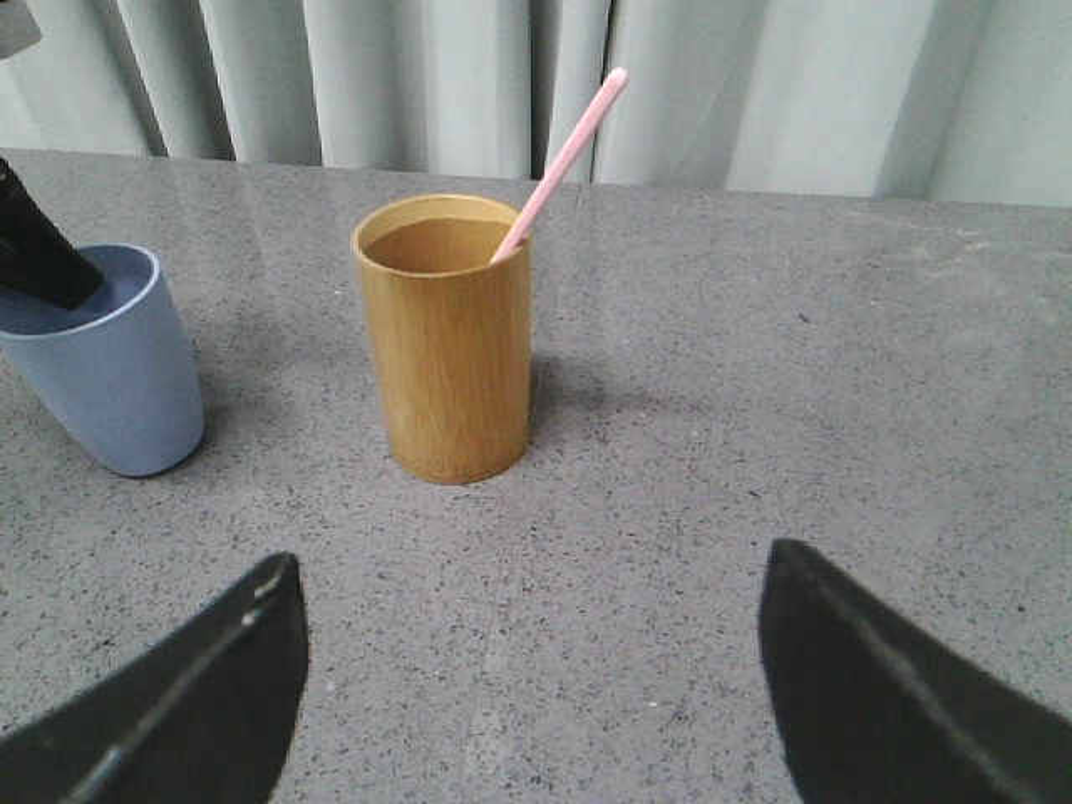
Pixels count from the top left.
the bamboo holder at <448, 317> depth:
14.2in
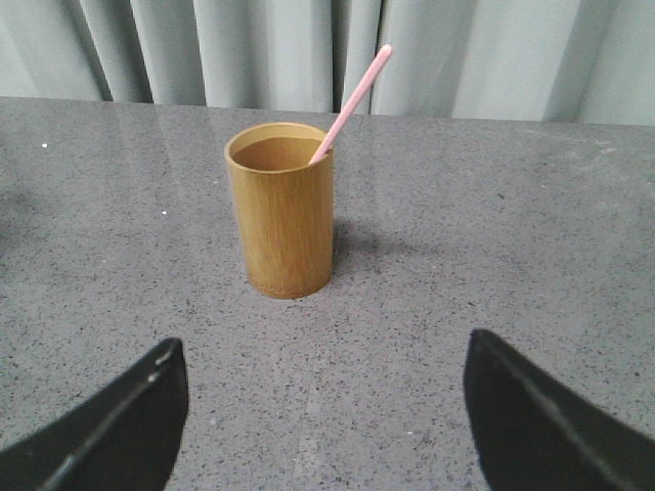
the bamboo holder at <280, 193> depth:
14.2in
